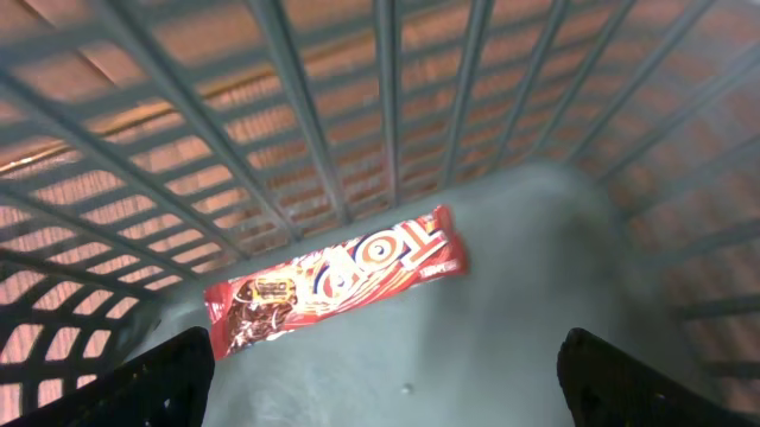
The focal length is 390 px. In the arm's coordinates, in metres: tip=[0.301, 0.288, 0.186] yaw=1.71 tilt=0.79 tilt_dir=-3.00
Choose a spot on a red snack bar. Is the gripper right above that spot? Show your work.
Red snack bar: at (263, 304)
Going straight down, the gripper lands at: (380, 348)
Gap right in the picture ≈ -0.076 m
Gap up in the picture ≈ 0.026 m
Picture right, in the arm's axes = (cos(yaw), sin(yaw)) = (cos(1.71), sin(1.71)) = (-0.139, 0.990)
Picture up, in the arm's axes = (-sin(yaw), cos(yaw)) = (-0.990, -0.139)
Move = gap right × picture right + gap up × picture up = -0.076 × (-0.139, 0.990) + 0.026 × (-0.990, -0.139) = (-0.015, -0.079) m
Goal = tip + move = (0.301, 0.288) + (-0.015, -0.079) = (0.286, 0.209) m
Distance to move = √((-0.015)² + (-0.079)²) = 0.080 m
Lined up (within 0.02 m)? 0.080 ≥ 0.02, so no
